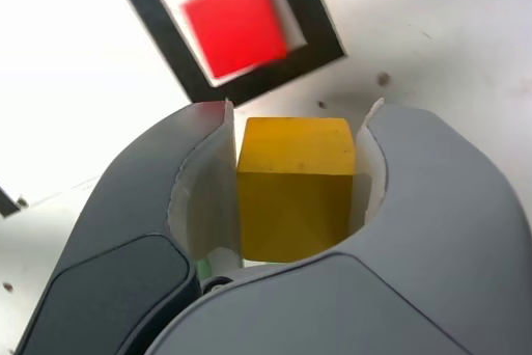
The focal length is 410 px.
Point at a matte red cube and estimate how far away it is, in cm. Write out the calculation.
Pixel: (232, 17)
Endpoints: (197, 37), (275, 11)
Span in pixels = √((275 - 197)² + (37 - 11)²) = 82 px
Real span ≈ 3.9 cm
Depth = focal length · real span / span in pixels = 410 · 3.9 / 82 = 19.5 cm
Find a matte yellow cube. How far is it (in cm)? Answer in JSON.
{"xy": [315, 194], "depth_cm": 12.3}
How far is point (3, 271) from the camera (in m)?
0.353
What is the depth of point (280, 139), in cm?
14.0
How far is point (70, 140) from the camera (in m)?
0.281
